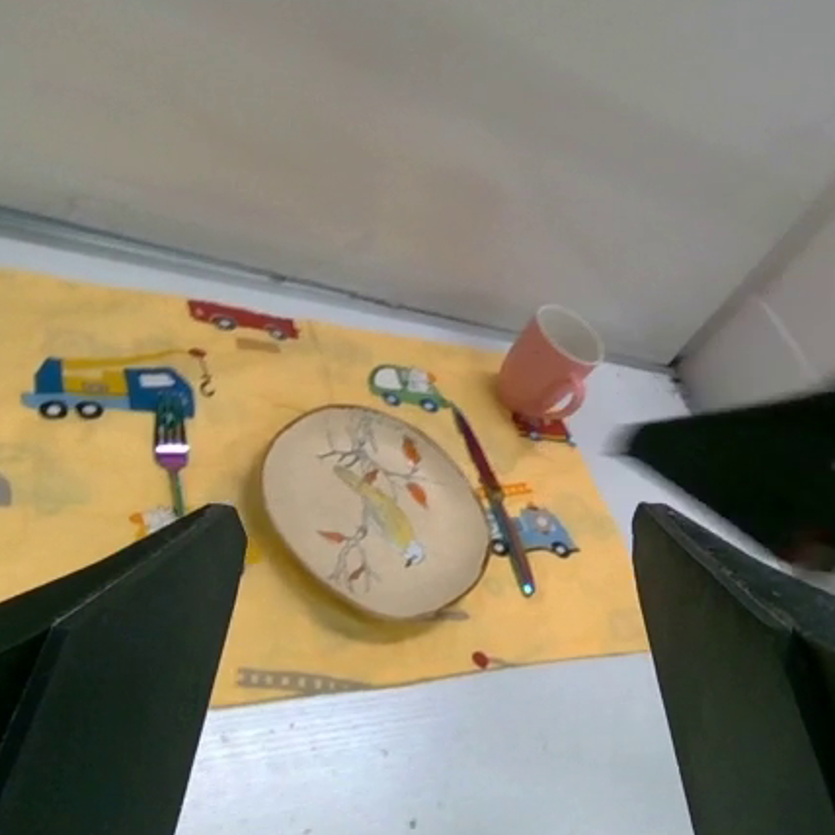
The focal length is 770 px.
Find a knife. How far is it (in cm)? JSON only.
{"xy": [488, 480], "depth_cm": 72.2}
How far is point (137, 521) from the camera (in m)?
0.508
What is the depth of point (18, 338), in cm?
55.1
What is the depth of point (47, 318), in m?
0.576
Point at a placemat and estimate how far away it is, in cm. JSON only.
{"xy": [77, 356], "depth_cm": 56.7}
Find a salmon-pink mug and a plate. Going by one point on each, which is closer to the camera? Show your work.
Salmon-pink mug: pixel (558, 350), depth ≈ 74.5 cm
Plate: pixel (371, 506), depth ≈ 61.8 cm
Depths: 61.8 < 74.5
Answer: plate
